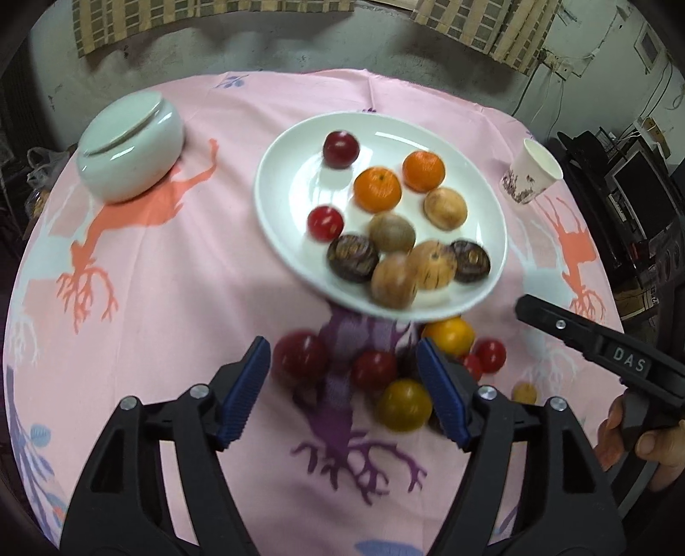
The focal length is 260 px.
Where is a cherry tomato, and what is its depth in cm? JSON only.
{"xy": [324, 220], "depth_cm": 20.3}
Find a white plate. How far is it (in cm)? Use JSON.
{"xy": [293, 180], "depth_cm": 24.4}
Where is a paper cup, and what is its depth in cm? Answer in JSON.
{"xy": [534, 170], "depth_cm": 24.6}
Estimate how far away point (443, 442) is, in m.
0.17
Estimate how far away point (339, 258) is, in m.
0.20
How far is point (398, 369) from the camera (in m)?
0.18
